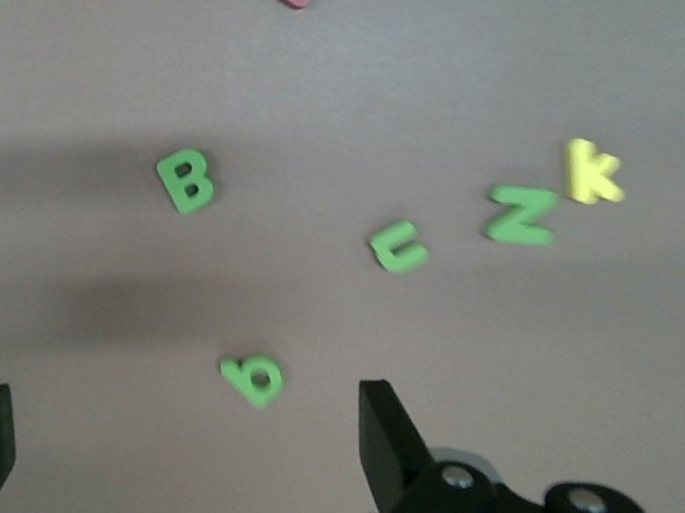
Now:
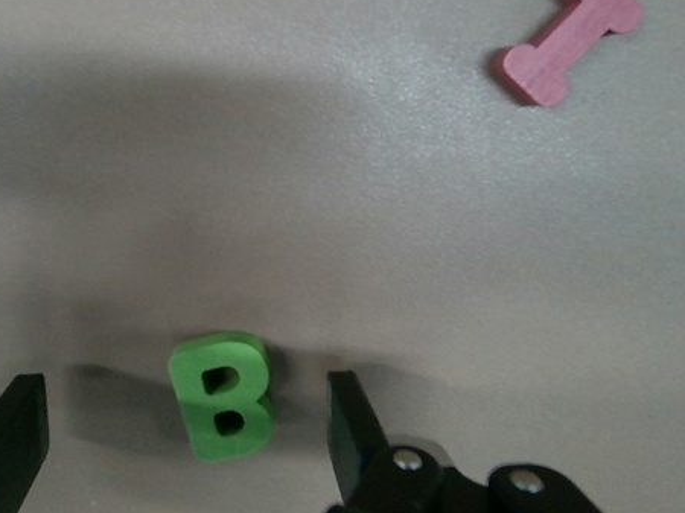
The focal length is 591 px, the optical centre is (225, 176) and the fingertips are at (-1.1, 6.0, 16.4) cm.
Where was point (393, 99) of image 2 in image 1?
[236, 20]
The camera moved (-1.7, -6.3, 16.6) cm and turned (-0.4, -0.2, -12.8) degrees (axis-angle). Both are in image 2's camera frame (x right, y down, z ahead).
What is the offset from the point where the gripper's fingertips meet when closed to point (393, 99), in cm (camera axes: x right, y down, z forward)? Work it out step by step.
In image 1: (236, 20)
Lens distortion: small
Without the rotation = (236, 20) rotated by (0.4, 0.2, 12.8) degrees = (273, 22)
Parallax in x = 273 - 393 = -120 px
Pixels from centre = 273 - 225 = 48 px
Depth = (focal length * move right - pixels from centre * move ahead) / parallax = (591 * (-1.7) - 48 * 16.6) / (-120) = (-1004.7 - 796.8) / (-120) = -1801.5 / (-120) = 15.0 cm
Right of the camera = (x - centre x) * depth / focal length = (393 - 225) * 15.0 / 591 = 4.3 cm
Down from the camera = (y - centre y) * depth / focal length = (99 - 176) * 15.0 / 591 = -2.0 cm
Offset = (right, down, depth) - fingertips = (4.3, -2.0, 15.0) - (-1.1, 6.0, 16.4) = (5.4, -8.0, -1.4) cm
Between the fingers? no
